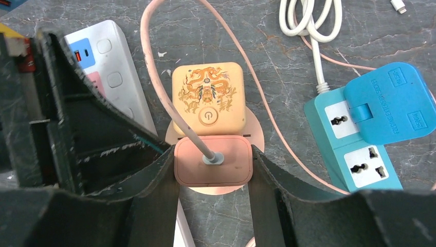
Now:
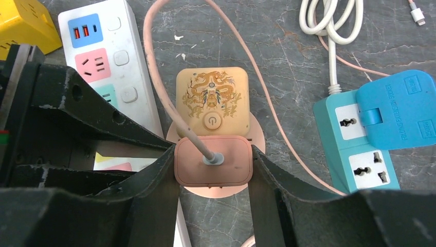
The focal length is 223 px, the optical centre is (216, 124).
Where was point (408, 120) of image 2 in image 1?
[397, 113]
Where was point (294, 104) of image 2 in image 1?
[284, 107]
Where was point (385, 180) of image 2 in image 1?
[383, 175]
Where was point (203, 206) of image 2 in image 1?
[204, 220]
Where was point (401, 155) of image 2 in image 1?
[398, 146]
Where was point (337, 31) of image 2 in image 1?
[317, 29]
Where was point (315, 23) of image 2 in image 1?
[296, 23]
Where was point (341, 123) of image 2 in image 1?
[332, 122]
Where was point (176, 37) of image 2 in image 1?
[159, 54]
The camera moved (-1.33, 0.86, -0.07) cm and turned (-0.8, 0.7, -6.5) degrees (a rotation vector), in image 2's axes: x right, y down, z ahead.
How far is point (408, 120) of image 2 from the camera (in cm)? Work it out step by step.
Same point in image 1: (397, 113)
Lens distortion: small
Corrected for the turn = (397, 113) rotated by (0.8, -0.7, 6.5) degrees = (393, 130)
Disparity in x = 393 - 408 = -15 px
Pixels from centre = 393 - 216 = 177 px
Depth = (focal length * move right - pixels from centre * move ahead) / disparity = (223 * (-1.33) - 177 * (-0.07)) / (-15) = (-296.59 - (-12.39)) / (-15) = -284.2 / (-15) = 18.9 cm
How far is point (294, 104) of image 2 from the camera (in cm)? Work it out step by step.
Same point in image 1: (284, 107)
Lens distortion: small
Corrected for the turn = (284, 107) rotated by (0.8, -0.7, 6.5) degrees = (283, 112)
Disparity in x = 283 - 294 = -11 px
Pixels from centre = 283 - 216 = 67 px
Depth = (focal length * move right - pixels from centre * move ahead) / disparity = (223 * (-1.33) - 67 * (-0.07)) / (-11) = (-296.59 - (-4.69)) / (-11) = -291.9 / (-11) = 26.5 cm
